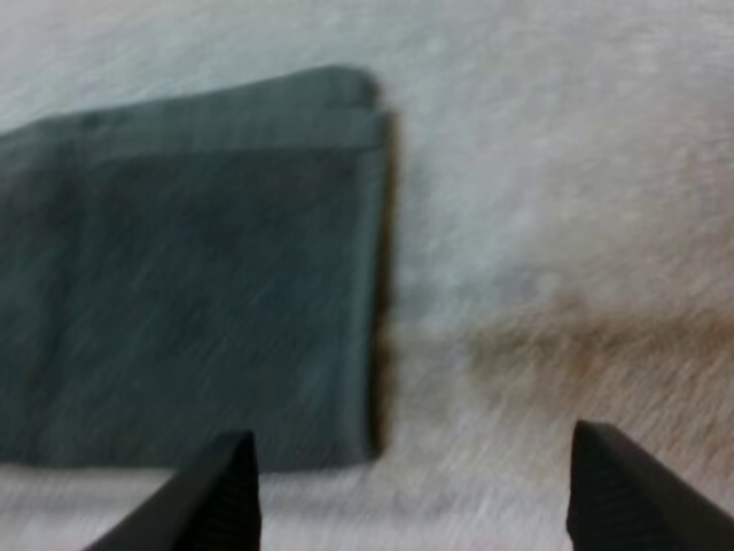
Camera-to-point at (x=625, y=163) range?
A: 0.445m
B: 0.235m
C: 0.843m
B
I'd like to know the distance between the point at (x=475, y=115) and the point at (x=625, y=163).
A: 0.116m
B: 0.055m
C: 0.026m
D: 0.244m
B
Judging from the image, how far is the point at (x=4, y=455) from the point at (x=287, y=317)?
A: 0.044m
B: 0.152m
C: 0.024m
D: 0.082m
B
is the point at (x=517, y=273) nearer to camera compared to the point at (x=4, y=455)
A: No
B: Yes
B
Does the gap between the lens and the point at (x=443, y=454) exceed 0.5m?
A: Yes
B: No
B
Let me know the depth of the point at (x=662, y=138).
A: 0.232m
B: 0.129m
A
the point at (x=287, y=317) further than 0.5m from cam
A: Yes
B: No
B
